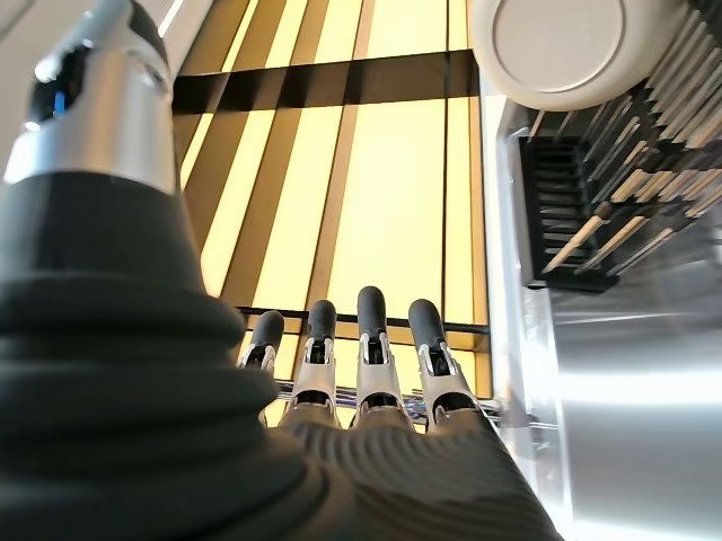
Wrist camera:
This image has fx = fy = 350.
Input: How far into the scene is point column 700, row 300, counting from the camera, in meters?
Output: Its depth is about 0.330 meters.
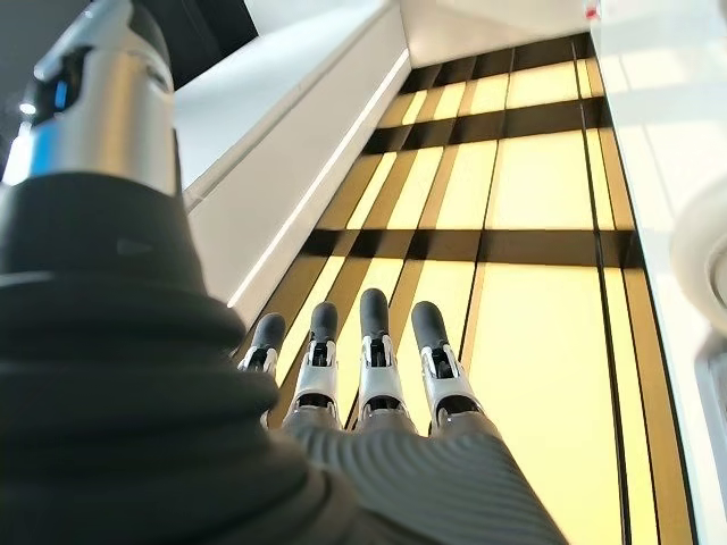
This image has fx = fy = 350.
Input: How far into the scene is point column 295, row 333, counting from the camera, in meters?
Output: Its depth is about 0.816 meters.
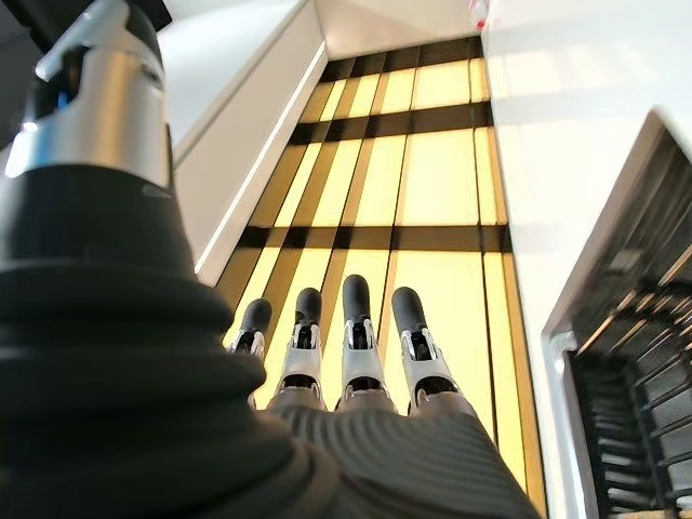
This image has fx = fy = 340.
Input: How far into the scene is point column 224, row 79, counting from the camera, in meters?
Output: Its depth is about 1.026 meters.
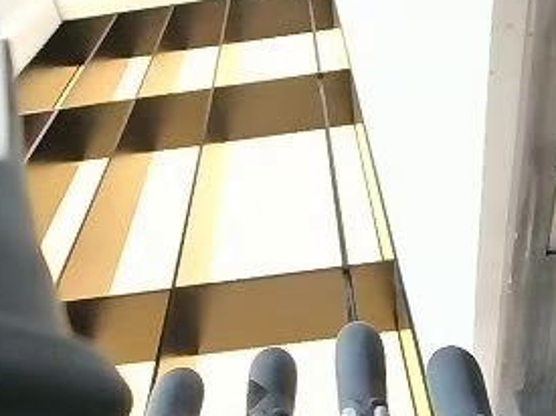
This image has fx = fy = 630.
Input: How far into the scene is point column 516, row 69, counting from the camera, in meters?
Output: Its depth is about 0.247 meters.
